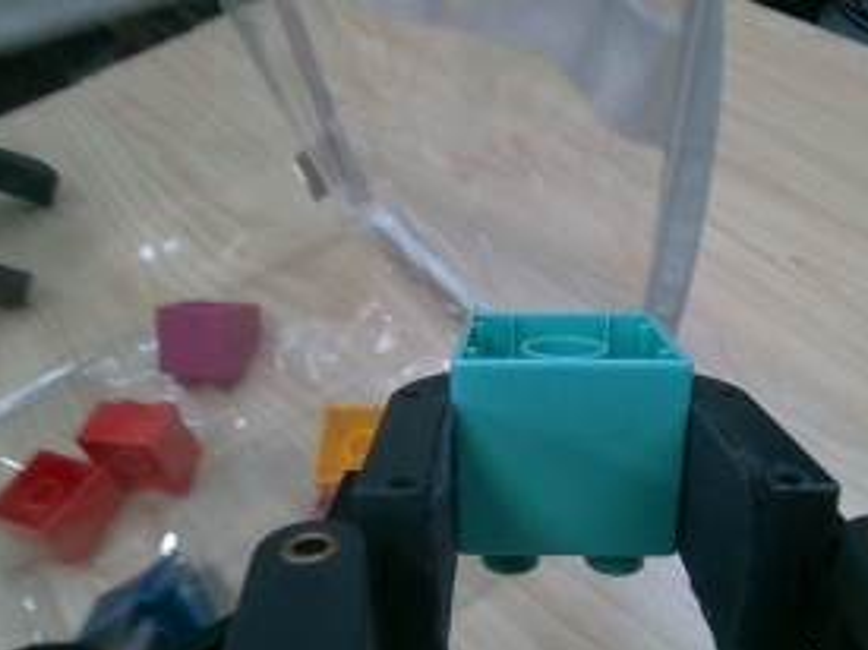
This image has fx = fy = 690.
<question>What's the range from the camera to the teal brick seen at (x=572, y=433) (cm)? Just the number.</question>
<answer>8.8</answer>
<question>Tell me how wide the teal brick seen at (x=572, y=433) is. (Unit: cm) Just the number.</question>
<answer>2.9</answer>
